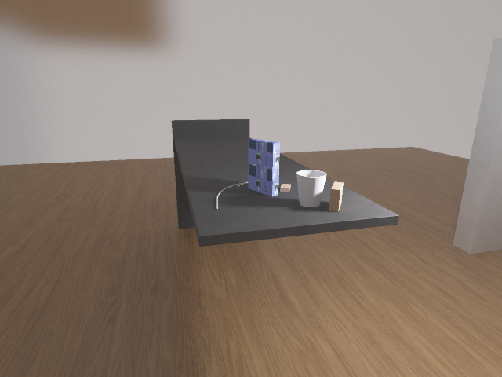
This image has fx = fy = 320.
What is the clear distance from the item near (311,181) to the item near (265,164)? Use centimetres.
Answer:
8.3 centimeters.
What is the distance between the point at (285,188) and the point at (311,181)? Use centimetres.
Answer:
18.9 centimeters.
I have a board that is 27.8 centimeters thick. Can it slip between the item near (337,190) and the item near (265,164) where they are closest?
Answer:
No.
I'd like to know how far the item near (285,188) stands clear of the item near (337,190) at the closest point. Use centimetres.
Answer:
16.3 centimeters.
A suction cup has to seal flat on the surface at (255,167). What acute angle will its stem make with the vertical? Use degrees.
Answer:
90 degrees.
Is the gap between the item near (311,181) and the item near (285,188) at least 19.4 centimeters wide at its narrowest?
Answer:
No.
